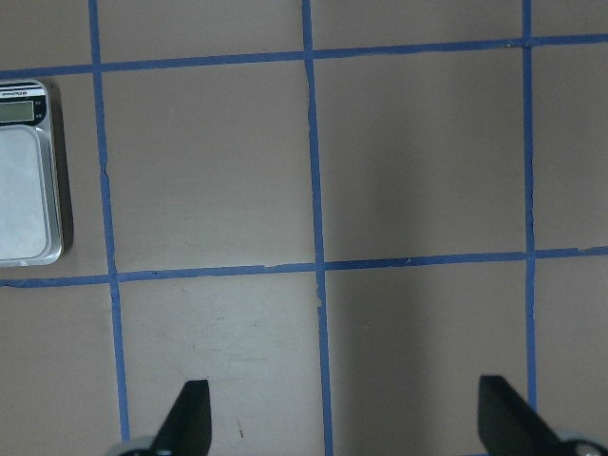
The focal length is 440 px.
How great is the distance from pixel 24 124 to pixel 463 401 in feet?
1.920

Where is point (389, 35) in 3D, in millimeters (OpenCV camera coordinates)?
(92, -217, 492)

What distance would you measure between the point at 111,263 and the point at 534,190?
0.492 metres

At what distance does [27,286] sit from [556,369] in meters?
0.623

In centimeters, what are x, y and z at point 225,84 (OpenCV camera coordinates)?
(-9.1, -16.5, 49.8)

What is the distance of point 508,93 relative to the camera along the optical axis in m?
0.494

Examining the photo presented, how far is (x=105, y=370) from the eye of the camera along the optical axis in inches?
20.39

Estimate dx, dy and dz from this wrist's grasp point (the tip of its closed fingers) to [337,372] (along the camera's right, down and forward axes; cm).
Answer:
(2.4, 11.0, 35.4)

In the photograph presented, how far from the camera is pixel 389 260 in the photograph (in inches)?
19.94

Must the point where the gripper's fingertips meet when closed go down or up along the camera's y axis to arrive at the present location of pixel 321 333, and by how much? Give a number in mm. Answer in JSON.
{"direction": "down", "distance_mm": 64}

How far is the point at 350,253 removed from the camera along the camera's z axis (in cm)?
50.7

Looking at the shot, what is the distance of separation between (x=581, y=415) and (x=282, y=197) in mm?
432

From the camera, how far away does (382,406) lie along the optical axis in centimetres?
51.5

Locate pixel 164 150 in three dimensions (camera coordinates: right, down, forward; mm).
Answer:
(-162, -91, 503)

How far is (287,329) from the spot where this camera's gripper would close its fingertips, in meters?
0.359

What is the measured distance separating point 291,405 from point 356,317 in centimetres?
12.9

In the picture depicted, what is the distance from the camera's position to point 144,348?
1.693 feet

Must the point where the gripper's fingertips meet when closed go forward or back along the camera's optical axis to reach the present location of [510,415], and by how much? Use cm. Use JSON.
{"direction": "back", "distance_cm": 4.0}

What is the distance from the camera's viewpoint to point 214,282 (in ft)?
1.677

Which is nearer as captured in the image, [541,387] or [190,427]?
[190,427]

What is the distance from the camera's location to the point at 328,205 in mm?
504

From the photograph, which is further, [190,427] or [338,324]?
[338,324]

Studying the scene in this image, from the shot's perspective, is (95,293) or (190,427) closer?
(190,427)

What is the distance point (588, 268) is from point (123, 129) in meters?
0.555

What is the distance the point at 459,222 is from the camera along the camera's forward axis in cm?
50.2
